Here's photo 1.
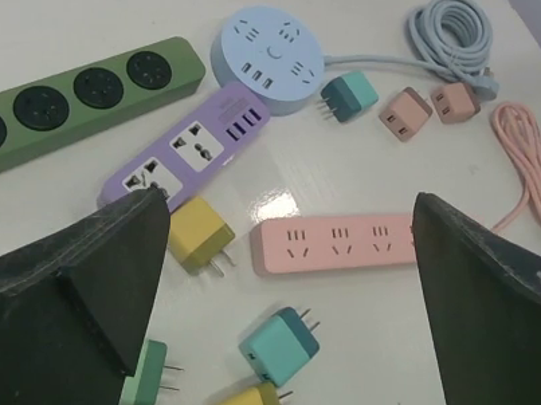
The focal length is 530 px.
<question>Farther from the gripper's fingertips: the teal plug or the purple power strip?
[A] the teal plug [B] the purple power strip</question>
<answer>A</answer>
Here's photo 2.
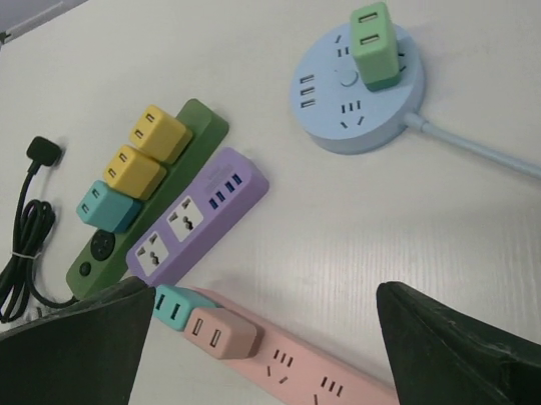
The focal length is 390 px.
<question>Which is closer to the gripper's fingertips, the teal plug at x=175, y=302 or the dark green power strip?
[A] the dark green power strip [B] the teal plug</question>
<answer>B</answer>
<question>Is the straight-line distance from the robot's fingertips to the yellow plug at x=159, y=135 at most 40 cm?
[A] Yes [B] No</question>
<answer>A</answer>
